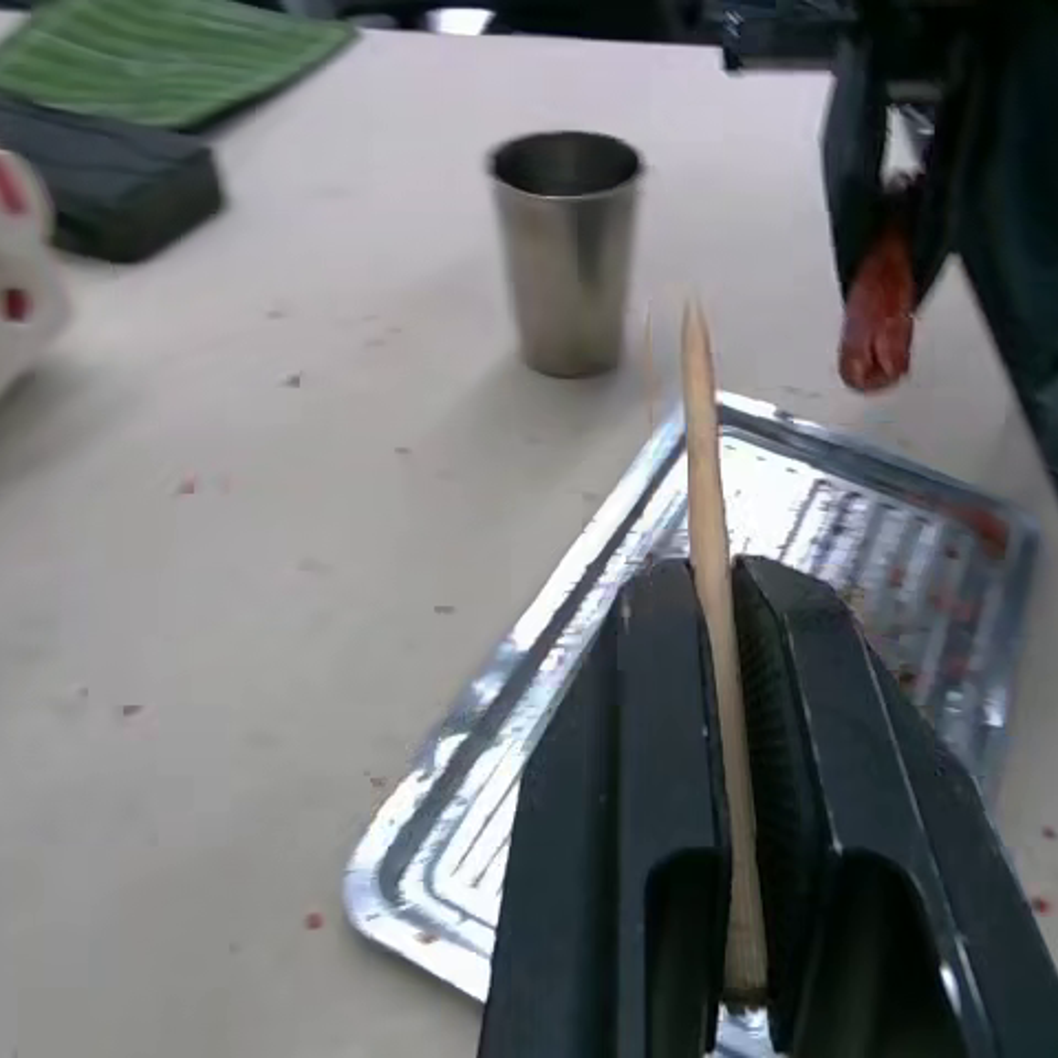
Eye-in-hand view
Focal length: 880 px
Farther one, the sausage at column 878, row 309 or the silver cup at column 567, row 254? the silver cup
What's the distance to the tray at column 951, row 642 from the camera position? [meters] 0.248 meters
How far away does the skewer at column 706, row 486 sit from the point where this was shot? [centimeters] 11.4 centimeters
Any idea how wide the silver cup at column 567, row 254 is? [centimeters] 4.9 centimeters
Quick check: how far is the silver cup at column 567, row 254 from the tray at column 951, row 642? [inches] 7.4 inches
